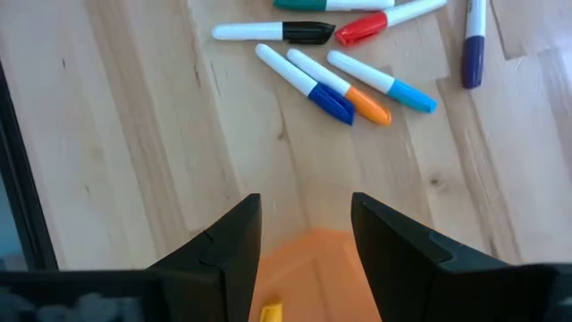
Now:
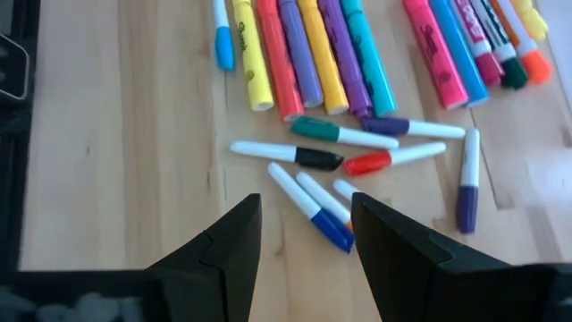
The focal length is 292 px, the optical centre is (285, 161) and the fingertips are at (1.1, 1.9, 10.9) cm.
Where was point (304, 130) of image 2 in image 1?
[288, 2]
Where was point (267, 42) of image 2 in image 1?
out of view
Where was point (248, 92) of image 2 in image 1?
out of view
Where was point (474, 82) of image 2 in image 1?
out of view
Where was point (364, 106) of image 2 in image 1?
out of view
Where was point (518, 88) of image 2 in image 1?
out of view
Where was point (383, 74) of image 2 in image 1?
out of view
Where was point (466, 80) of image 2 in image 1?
out of view
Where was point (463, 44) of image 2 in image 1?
out of view
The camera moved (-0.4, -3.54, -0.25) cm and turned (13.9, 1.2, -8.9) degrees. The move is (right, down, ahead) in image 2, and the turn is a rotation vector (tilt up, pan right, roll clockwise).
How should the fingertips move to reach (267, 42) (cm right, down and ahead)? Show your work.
In image 1: out of view, so can't triangulate
Depth ≈ 24.0 cm
Right of the camera = (x - centre x) × depth / focal length = (267 - 285) × 24.0 / 292 = -1.5 cm
Down from the camera = (y - centre y) × depth / focal length = (42 - 161) × 24.0 / 292 = -9.8 cm
Offset = (right, down, depth) - fingertips = (-1.5, -9.8, 24.0) - (1.1, 1.9, 10.9) = (-2.6, -11.7, 13.1) cm
Is that point where the fingertips would close? no
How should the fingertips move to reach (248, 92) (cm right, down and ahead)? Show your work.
In image 1: out of view, so can't triangulate
Depth ≈ 23.3 cm
Right of the camera = (x - centre x) × depth / focal length = (248 - 285) × 23.3 / 292 = -3.0 cm
Down from the camera = (y - centre y) × depth / focal length = (92 - 161) × 23.3 / 292 = -5.5 cm
Offset = (right, down, depth) - fingertips = (-3.0, -5.5, 23.3) - (1.1, 1.9, 10.9) = (-4.1, -7.4, 12.4) cm
Is that point where the fingertips would close? no
